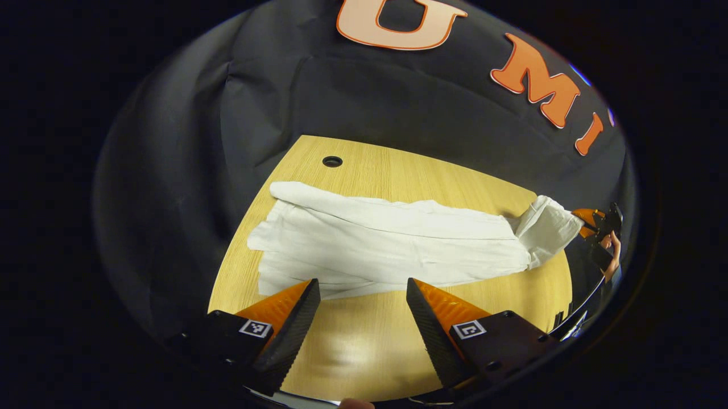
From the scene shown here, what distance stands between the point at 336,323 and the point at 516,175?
0.81 m

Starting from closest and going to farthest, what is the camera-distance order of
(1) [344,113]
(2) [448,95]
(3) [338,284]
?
(3) [338,284]
(2) [448,95]
(1) [344,113]

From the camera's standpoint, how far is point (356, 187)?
424 mm

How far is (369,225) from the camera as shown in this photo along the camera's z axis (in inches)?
13.21

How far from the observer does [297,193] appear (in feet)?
1.06

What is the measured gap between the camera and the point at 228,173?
1.399 ft

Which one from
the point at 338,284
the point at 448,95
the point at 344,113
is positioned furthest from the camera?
the point at 344,113

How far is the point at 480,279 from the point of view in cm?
29.2

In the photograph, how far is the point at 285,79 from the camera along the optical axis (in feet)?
1.09

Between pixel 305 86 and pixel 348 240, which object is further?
pixel 305 86

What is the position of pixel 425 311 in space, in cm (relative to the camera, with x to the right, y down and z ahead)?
(3.9, 7.3, 9.2)

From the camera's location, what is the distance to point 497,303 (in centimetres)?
25.4

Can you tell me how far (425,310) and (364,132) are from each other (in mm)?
552

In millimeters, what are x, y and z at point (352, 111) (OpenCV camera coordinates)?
(-31, -320, 460)

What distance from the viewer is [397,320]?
9.07 inches

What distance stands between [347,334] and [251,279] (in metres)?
0.18

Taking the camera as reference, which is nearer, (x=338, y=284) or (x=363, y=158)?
(x=338, y=284)

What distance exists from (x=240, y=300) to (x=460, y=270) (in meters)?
0.40

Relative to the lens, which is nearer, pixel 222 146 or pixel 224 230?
pixel 222 146

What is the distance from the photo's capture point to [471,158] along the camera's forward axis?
0.53 m

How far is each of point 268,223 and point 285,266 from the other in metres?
0.10

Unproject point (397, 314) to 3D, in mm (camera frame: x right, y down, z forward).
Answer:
(54, 191, 237)

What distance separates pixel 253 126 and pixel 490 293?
28.93 inches
